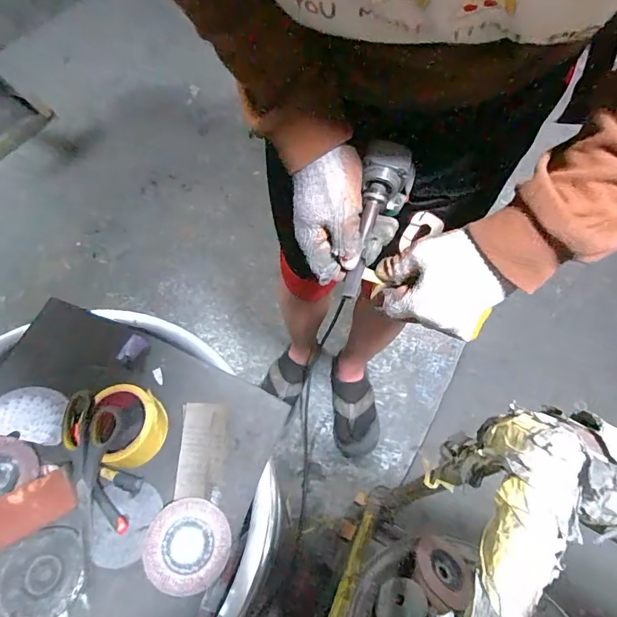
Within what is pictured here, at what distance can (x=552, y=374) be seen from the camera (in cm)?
99.6

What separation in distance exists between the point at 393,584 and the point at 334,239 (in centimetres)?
46.4

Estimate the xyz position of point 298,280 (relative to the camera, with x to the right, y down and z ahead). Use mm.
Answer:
(-15, -41, 603)

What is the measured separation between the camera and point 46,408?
510 mm

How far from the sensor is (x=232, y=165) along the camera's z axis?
4.226 ft

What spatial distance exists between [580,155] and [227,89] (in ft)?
4.737

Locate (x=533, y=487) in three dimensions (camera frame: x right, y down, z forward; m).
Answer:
(0.103, 0.082, 0.190)

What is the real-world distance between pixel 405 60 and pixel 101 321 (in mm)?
499

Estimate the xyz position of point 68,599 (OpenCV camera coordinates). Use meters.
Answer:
(-0.249, 0.302, 0.414)

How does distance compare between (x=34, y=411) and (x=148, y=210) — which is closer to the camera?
(x=34, y=411)

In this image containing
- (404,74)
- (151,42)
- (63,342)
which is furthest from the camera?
(151,42)

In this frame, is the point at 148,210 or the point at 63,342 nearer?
the point at 63,342

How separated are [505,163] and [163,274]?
88.8 centimetres

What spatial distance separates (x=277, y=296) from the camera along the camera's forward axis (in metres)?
1.067

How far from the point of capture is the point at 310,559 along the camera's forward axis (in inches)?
31.10

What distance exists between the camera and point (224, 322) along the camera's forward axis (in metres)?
1.033

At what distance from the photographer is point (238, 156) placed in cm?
129.7

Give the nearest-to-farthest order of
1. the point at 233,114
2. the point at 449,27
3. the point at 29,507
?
the point at 449,27, the point at 29,507, the point at 233,114

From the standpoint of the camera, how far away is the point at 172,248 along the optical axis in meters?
1.128

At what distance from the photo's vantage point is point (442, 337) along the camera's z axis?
103.4 centimetres

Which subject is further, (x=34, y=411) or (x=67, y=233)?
(x=67, y=233)

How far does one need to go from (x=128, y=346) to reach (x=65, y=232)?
0.778 metres

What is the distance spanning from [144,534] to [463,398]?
75.0 cm
